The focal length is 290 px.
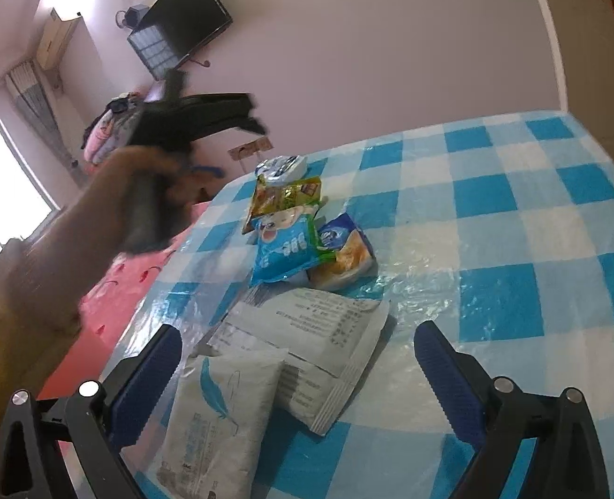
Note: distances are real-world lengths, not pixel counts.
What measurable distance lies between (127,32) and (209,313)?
2103 mm

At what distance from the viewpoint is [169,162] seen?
0.228 meters

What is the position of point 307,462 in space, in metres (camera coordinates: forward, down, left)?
(0.140, 0.129, -0.001)

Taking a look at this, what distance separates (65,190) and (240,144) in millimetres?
1953

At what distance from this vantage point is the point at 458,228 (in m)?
0.212

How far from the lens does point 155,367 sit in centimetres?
8.5

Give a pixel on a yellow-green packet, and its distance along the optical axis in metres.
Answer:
(284, 198), 0.314 metres

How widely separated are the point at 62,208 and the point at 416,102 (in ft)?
9.953

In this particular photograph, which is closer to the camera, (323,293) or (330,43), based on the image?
(323,293)

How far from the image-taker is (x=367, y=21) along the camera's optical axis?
93.4 centimetres

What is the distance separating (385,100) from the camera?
3.959 feet

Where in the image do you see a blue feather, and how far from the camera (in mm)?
(213,390), 165 mm

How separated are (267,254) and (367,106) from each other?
1283 mm

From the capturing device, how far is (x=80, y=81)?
1.692m

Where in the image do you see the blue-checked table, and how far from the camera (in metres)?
[533, 226], 0.173 metres

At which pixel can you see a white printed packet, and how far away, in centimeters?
(312, 334), 18.6 centimeters

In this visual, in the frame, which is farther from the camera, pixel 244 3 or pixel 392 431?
pixel 244 3

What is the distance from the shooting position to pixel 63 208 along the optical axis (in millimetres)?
2047

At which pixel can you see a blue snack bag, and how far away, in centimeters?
[289, 249], 23.7 centimeters

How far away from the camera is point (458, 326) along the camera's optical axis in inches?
6.28

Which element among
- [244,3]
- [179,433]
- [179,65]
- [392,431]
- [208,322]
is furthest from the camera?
[179,65]

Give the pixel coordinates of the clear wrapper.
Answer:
[282,167]

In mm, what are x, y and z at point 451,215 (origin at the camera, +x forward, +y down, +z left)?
(225, -29, -124)
